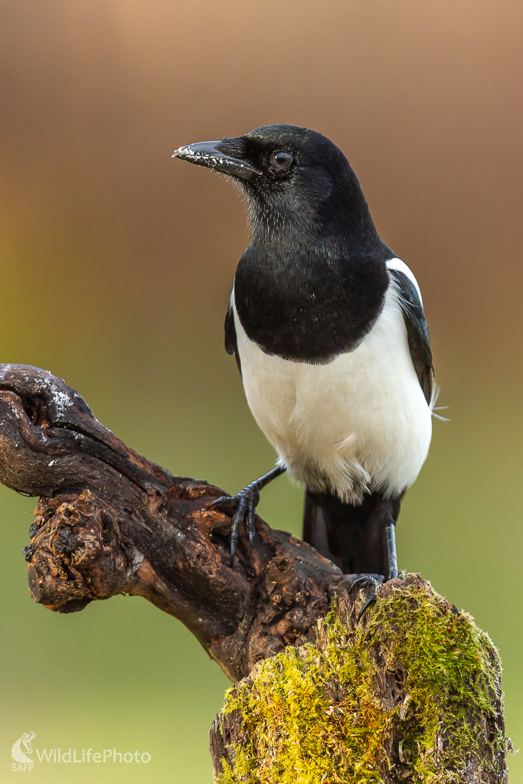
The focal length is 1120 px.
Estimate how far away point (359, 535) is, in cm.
50.8
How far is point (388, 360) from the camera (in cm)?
45.6
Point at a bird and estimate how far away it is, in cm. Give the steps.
Position in the image: (325, 344)
Opposite edges: (282, 124), (372, 598)
Size in pixels = sqrt((372 - 282)**2 + (598 - 124)**2) = 482 px
True size ~ 19.5 cm
Depth = focal length * true size / size in pixels = 1120 * 19.5 / 482 = 45.3 cm
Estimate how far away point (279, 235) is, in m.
0.450
